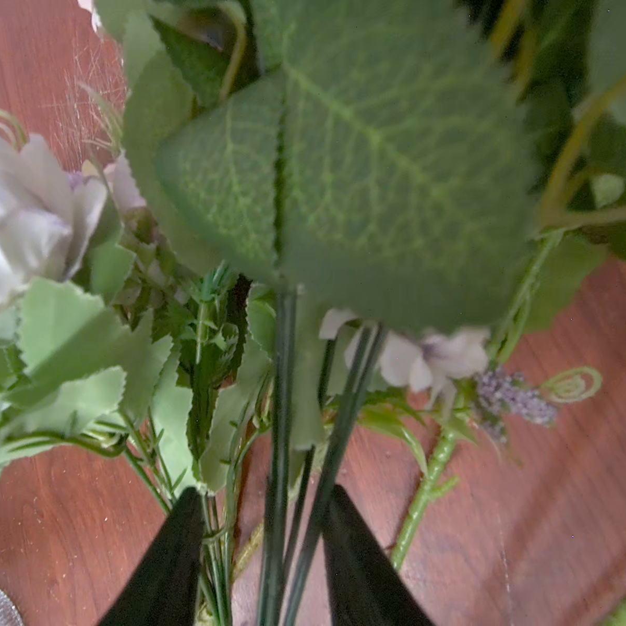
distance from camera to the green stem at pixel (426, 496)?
Roughly 5.7 inches.
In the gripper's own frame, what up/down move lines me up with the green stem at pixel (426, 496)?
1.7 inches down.
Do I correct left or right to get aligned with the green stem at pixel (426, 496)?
Right.
